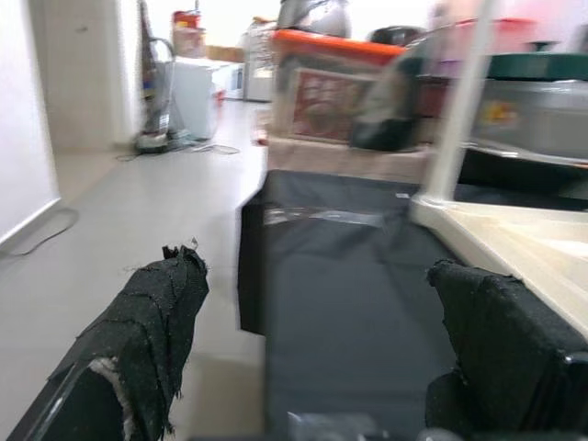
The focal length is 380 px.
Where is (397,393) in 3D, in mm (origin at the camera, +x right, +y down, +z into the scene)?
(77, 133, 287)

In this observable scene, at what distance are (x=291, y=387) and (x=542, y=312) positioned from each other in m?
0.241

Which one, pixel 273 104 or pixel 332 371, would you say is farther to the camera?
pixel 273 104

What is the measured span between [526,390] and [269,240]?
17.24 inches

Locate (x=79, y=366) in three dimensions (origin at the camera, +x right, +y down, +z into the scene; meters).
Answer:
(-0.034, 0.023, 0.058)

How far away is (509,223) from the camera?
0.595 meters

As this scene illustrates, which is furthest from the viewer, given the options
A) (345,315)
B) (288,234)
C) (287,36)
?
(287,36)

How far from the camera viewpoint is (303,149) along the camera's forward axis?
1.095 meters

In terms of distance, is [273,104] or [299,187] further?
[273,104]

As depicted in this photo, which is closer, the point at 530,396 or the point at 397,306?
the point at 530,396

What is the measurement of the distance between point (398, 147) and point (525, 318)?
114.1 cm

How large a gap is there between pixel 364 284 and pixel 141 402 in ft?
1.230

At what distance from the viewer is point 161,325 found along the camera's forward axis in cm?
7.4

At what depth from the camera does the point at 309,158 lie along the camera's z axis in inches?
43.55

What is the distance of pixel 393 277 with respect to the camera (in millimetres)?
448

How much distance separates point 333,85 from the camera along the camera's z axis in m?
1.057

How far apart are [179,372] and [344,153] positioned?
1067mm

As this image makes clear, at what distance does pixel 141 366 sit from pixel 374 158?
1108mm

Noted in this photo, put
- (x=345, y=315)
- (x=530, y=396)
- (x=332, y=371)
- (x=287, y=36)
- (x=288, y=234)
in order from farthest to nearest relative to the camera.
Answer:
(x=287, y=36) > (x=288, y=234) > (x=345, y=315) > (x=332, y=371) > (x=530, y=396)

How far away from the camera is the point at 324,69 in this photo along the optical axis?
40.96 inches

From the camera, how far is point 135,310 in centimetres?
7.2

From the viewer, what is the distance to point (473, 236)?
519 millimetres

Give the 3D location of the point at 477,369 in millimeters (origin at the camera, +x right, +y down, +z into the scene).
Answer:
(39, 33, 81)
